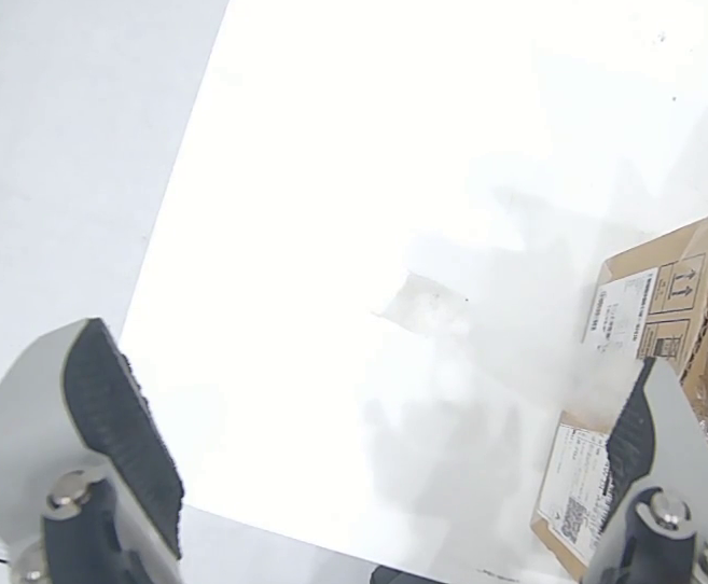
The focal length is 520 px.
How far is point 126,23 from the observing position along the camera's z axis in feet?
3.693

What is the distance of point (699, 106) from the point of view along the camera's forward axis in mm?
438

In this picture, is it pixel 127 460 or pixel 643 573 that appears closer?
pixel 643 573

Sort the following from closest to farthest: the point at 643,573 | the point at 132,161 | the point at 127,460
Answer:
the point at 643,573
the point at 127,460
the point at 132,161

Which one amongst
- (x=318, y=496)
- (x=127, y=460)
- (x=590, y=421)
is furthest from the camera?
(x=318, y=496)

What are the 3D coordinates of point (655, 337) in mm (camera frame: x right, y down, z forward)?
(184, 27, 302)

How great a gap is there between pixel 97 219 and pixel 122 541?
3.711 ft

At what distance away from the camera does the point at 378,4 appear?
0.459 meters

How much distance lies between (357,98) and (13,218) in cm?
95.4

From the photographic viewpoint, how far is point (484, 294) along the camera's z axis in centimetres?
43.0

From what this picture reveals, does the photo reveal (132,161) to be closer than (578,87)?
No

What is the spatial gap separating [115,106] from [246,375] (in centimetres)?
90.9

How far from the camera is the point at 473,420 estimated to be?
41.9cm

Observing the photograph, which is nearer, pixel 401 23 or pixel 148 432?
pixel 148 432

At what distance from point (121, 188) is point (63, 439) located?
1.115 meters

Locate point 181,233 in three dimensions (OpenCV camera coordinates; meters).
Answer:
(-0.144, -0.049, 0.444)

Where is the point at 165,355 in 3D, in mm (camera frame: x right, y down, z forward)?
(-158, 53, 434)

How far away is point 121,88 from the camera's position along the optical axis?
1.111 meters

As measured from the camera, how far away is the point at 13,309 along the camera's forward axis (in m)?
1.072

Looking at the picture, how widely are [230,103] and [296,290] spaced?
0.169 m

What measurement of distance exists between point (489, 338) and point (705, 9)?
35.3cm

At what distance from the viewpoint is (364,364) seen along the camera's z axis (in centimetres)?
42.8

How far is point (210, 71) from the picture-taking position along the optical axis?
18.00 inches
